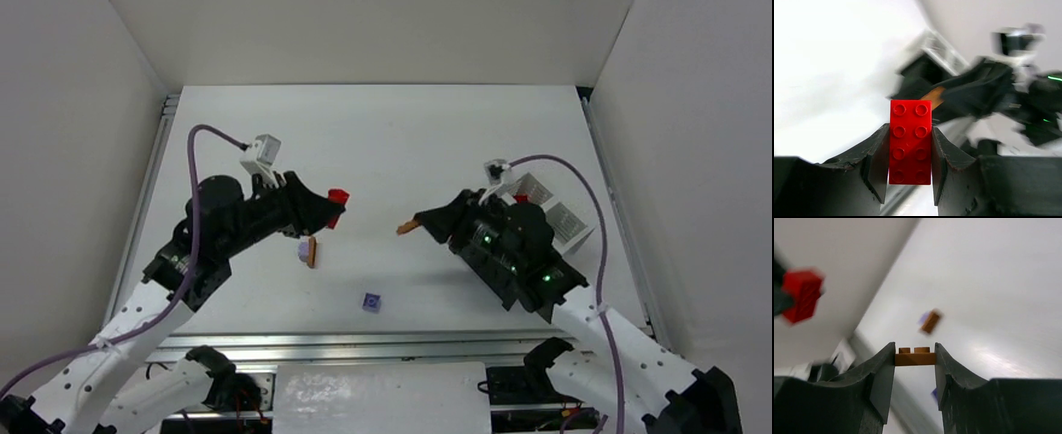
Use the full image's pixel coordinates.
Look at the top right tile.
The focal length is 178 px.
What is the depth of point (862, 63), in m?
0.485
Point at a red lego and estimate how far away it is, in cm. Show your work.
Position in the image: (911, 142)
Opposite edges: (909, 184), (911, 100)
Span in the image = √((911 - 909)² + (184 - 100)²) = 84 px
Physical span ≈ 6.2 cm
Depth = focal length · physical span / span in the image = 178 · 6.2 / 84 = 13.1 cm
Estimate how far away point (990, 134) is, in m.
0.812
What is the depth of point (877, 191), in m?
0.092
